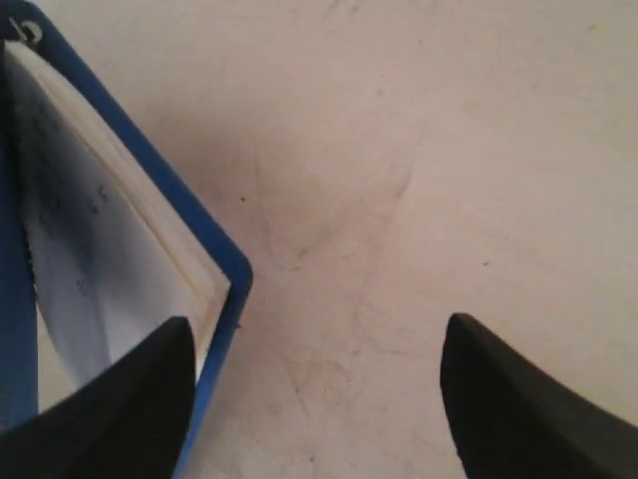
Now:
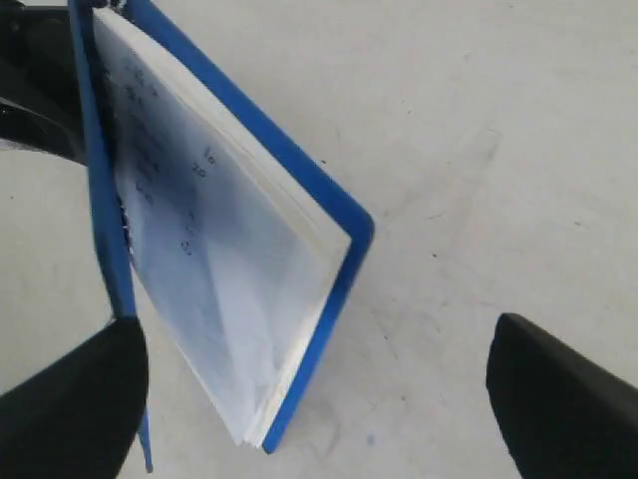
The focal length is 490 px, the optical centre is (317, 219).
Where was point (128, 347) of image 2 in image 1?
on the gripper
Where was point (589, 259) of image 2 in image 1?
[498, 304]
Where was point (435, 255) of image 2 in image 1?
[347, 299]
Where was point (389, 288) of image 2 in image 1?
[301, 335]
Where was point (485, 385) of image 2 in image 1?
on the gripper
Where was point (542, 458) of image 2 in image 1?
on the gripper
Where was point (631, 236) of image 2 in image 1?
[539, 278]
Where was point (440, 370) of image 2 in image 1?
[349, 428]
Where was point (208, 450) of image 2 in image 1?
out of view
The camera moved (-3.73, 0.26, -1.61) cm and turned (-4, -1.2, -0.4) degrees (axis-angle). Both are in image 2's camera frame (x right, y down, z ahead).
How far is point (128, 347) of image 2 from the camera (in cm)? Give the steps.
In image 1: it moves with the camera, so can't triangulate
Estimated depth ≈ 9.9 cm
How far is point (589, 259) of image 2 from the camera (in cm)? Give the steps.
In image 1: (498, 304)
Lens distortion: small
Without the rotation = (498, 304) rotated by (4, 1.2, 0.4) degrees = (507, 271)
Parallax in x = 507 - 589 = -82 px
Pixels from centre = 507 - 317 = 190 px
Depth = (focal length · move right - pixels from centre · move ahead) / parallax = (490 · (-3.73) - 190 · (-1.61)) / (-82) = (-1827.7 - (-305.9)) / (-82) = -1521.8 / (-82) = 18.6 cm
